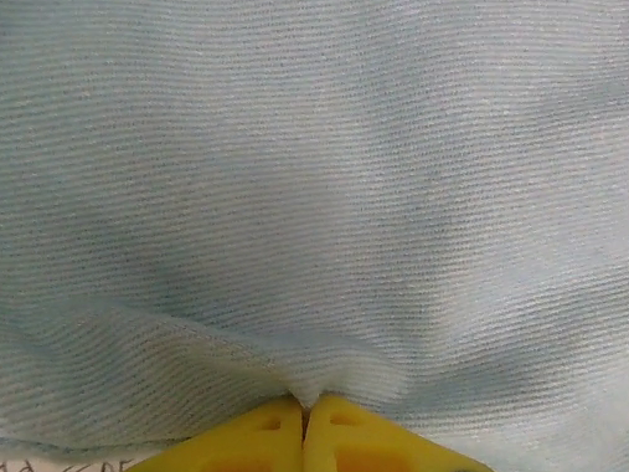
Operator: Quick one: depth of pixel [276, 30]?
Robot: 10.0 cm
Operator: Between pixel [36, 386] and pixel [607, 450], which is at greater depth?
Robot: Pixel [607, 450]
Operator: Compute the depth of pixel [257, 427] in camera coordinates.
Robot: 7.7 cm
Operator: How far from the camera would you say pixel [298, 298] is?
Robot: 10.0 cm
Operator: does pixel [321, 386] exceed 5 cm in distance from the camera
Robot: Yes
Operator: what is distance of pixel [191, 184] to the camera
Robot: 9.4 cm
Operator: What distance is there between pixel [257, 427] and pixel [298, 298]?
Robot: 3.0 cm
